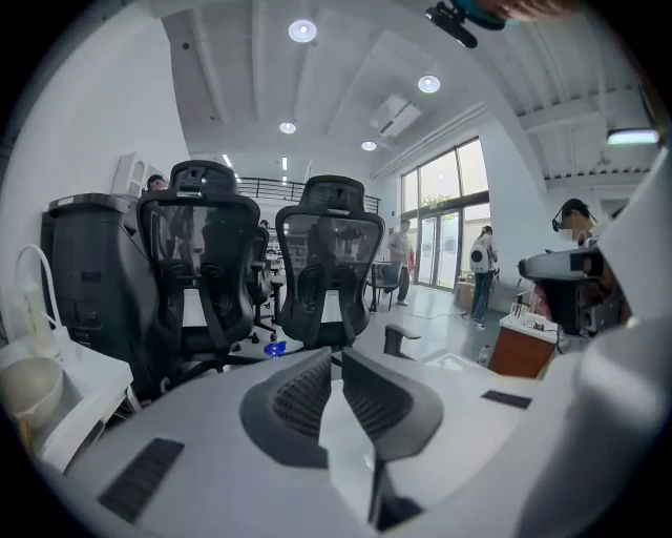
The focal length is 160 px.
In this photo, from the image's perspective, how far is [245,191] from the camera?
15.752 feet

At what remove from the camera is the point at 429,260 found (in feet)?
15.518

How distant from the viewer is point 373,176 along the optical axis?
5.911 m

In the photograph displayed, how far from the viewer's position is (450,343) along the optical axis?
4.684ft

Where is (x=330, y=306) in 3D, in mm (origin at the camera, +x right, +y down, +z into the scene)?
(-31, 170, 731)

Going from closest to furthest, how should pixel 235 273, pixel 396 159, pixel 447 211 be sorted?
pixel 235 273 → pixel 447 211 → pixel 396 159

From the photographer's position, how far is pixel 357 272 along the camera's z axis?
0.811 meters

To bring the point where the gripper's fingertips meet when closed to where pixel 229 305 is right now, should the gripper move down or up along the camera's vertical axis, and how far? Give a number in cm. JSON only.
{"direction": "down", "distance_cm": 10.8}

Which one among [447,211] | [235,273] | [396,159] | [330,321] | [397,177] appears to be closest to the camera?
[235,273]

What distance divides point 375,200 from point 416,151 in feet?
8.267

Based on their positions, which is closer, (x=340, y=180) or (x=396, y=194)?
(x=340, y=180)

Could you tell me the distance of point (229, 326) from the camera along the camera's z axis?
0.615m

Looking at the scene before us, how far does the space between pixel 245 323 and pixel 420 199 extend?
617.9 cm

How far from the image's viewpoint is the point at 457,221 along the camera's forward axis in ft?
12.503

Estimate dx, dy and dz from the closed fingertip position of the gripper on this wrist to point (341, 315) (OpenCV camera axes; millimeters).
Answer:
(16, 167, 637)

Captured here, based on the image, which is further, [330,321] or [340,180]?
[330,321]

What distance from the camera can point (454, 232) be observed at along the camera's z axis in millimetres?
3918

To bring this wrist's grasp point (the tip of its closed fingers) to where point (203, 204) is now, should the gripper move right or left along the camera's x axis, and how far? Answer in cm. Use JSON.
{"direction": "left", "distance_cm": 48.6}

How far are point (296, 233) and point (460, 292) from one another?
357.8cm

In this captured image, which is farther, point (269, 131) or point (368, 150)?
point (368, 150)

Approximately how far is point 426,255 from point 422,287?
107.4cm

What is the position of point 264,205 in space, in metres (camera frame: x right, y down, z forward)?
(-2.529, -2.251, 5.017)

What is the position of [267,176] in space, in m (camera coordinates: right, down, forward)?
(-2.530, -3.427, 5.013)

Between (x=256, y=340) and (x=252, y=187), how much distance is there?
5845mm

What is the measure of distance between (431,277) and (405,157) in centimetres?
431.9

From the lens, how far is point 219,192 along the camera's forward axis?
46.4 centimetres

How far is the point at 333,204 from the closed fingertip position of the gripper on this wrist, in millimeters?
620
